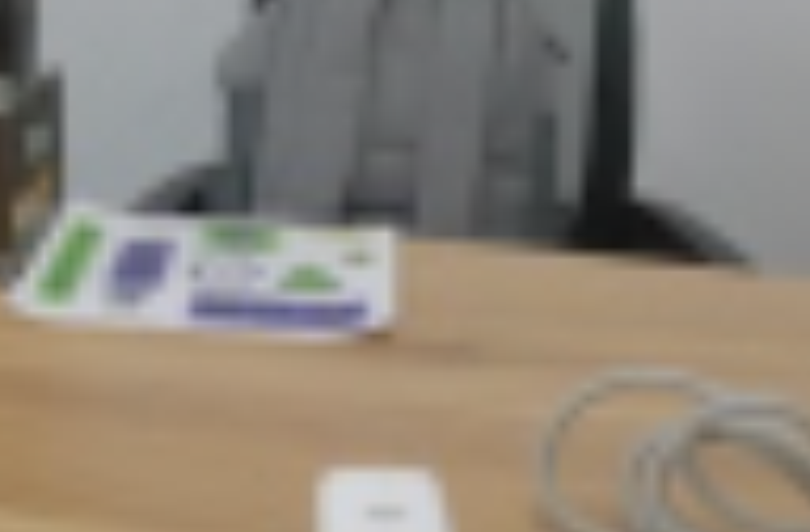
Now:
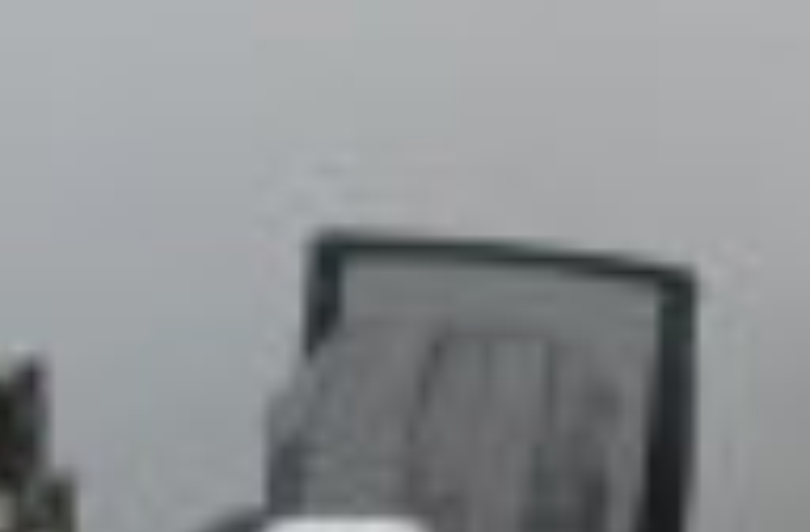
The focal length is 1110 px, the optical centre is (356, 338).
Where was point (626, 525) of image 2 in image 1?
[576, 166]
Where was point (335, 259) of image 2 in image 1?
out of view
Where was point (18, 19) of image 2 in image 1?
out of view
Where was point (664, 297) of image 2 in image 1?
out of view
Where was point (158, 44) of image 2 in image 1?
out of view
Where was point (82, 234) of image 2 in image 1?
out of view
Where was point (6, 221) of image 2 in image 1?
out of view
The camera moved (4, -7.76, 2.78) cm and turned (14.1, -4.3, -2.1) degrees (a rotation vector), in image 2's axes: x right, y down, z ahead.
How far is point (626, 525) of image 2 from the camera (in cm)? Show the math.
Same point in image 1: (576, 166)
Lens distortion: too large to triangulate
Depth ≈ 109.3 cm
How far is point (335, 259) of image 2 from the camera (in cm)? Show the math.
Same point in image 1: out of view, so can't triangulate
Depth ≈ 116.9 cm
